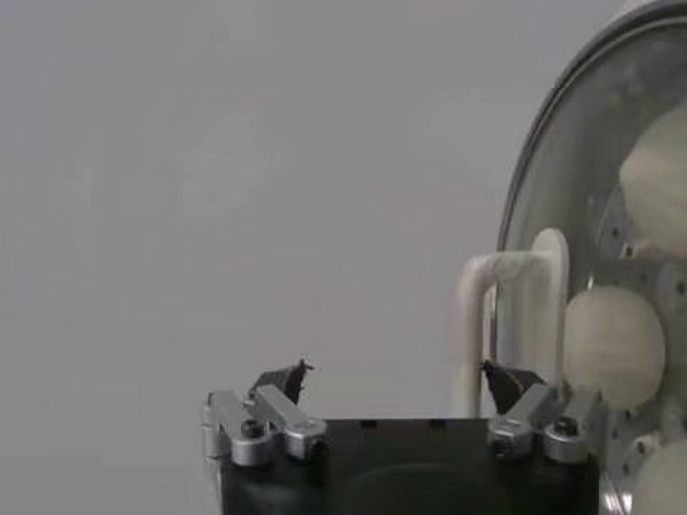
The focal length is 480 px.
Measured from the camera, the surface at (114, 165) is 0.47 m away.
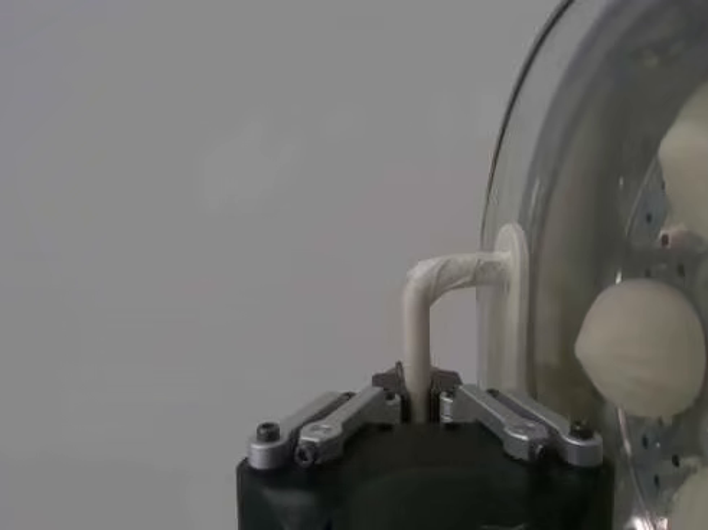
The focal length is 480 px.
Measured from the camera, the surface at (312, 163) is 0.45 m away.
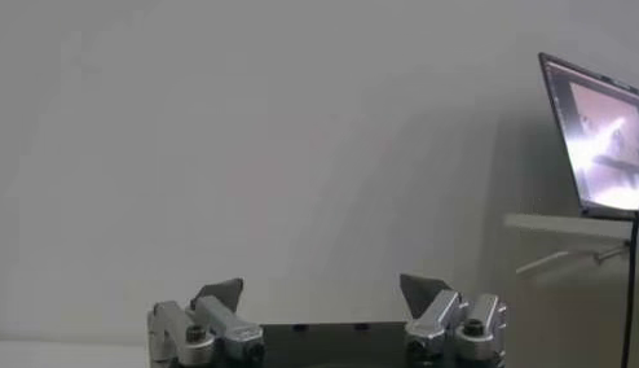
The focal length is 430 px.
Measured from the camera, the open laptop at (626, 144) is 0.61 m away.
